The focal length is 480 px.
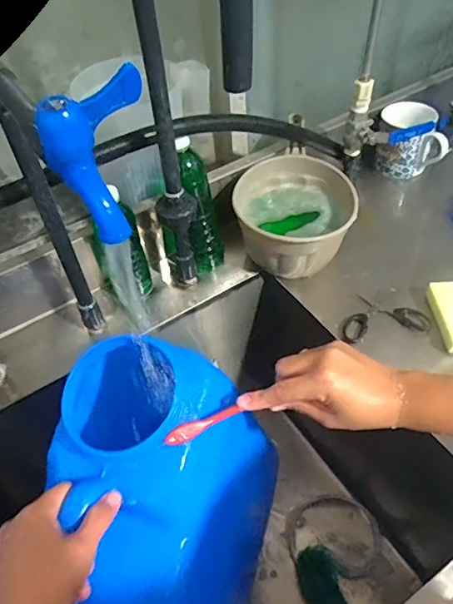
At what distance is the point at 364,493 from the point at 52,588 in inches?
24.55

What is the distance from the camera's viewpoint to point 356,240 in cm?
73.0

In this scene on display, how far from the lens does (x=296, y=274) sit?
0.710m

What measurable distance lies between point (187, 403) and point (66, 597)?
0.166 metres

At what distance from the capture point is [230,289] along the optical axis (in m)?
0.726

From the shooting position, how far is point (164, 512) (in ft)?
1.366

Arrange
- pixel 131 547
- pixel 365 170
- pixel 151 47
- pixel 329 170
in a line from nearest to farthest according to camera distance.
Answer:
pixel 131 547
pixel 151 47
pixel 329 170
pixel 365 170

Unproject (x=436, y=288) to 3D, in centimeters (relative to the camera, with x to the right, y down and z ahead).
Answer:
(28.6, -1.9, 65.3)

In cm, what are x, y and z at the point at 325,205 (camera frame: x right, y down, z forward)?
(14.7, -14.3, 71.4)

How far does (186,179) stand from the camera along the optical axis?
0.646m

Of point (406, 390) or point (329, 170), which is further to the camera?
point (329, 170)

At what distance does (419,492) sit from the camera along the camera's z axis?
2.522 feet

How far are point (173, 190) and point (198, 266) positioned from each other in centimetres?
15.7

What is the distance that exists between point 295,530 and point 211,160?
664mm

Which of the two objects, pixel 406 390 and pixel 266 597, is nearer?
pixel 406 390

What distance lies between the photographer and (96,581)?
0.384 meters

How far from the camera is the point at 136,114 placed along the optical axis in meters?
0.603

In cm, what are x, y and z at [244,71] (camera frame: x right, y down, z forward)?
(1.2, -14.9, 31.0)

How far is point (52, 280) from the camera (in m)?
0.667

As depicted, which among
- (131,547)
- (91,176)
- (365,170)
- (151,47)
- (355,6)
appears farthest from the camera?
(355,6)

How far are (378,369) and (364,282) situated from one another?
285 millimetres

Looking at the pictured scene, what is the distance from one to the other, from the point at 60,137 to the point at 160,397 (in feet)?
0.749
